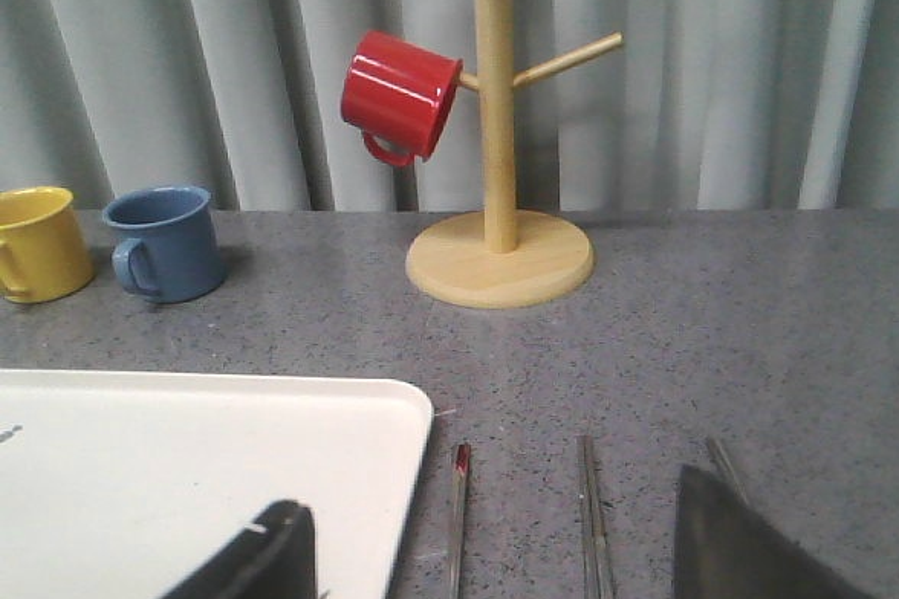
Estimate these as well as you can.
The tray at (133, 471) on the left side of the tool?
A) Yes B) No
A
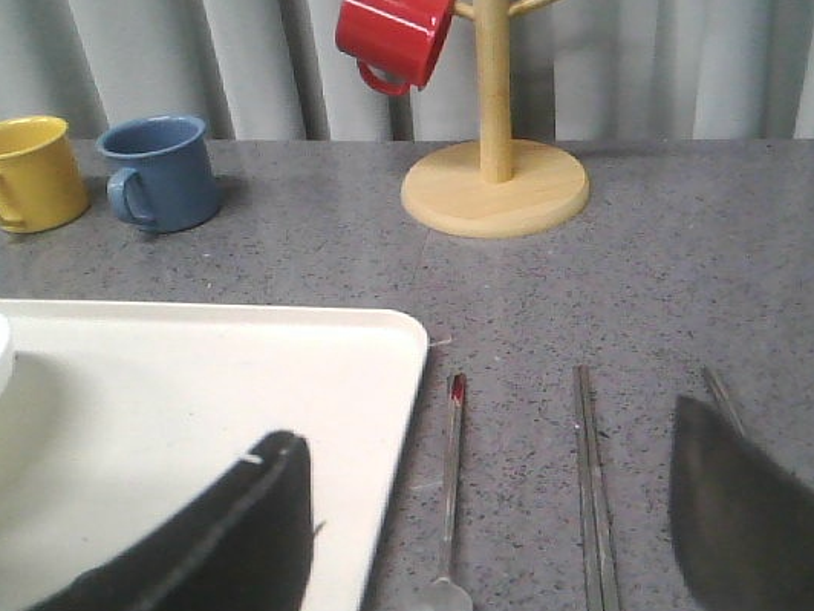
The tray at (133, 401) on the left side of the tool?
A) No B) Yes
B
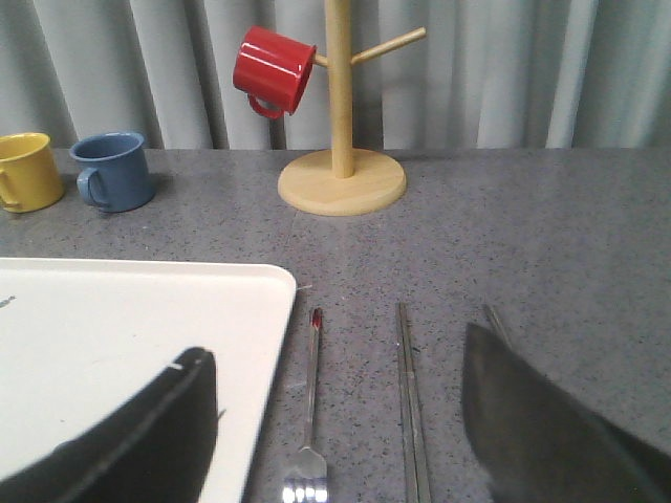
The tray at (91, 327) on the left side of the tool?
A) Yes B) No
A
